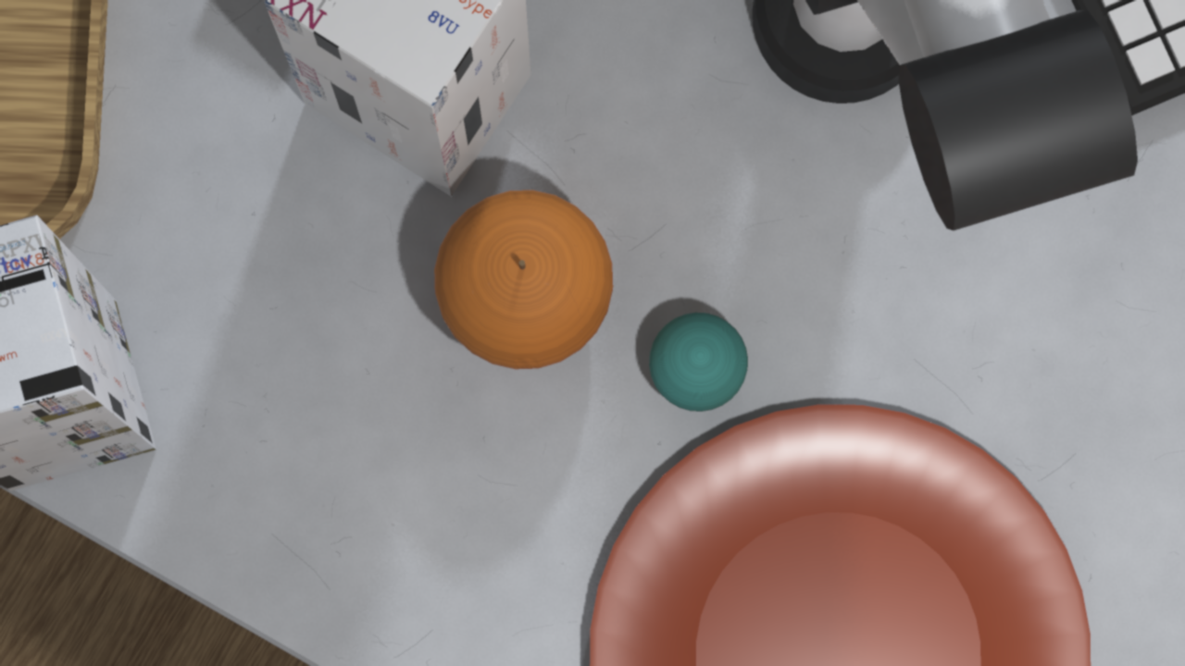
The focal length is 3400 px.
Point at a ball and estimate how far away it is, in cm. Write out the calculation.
Pixel: (698, 362)
Endpoints: (649, 362), (747, 362)
Size in pixels = 747 - 649 = 98 px
Actual size: about 4.2 cm
Depth = focal length * actual size / size in pixels = 3400 * 4.2 / 98 = 145.7 cm
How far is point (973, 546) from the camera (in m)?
1.468
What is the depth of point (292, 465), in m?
1.481
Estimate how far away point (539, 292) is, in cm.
142.2
